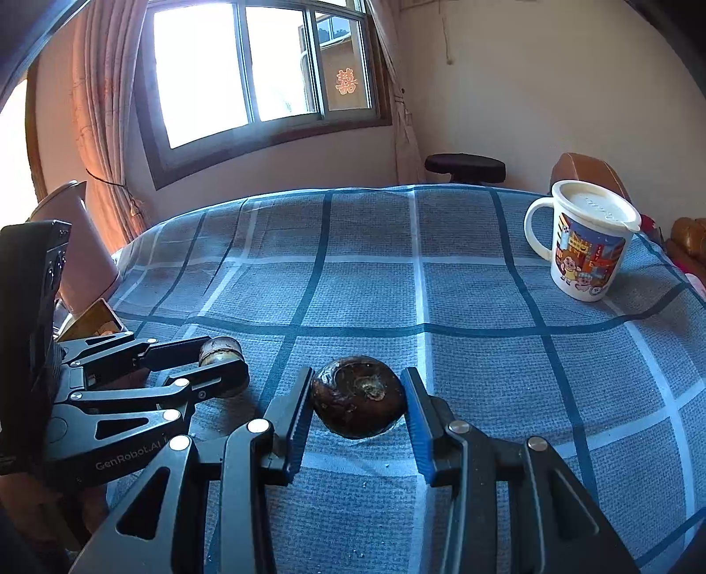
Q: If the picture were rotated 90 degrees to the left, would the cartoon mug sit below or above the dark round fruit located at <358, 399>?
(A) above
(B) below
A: (A)
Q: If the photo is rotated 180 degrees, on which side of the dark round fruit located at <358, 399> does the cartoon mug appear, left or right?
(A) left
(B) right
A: (A)
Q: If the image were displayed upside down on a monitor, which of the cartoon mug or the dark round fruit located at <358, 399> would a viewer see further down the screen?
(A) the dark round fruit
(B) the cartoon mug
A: (B)
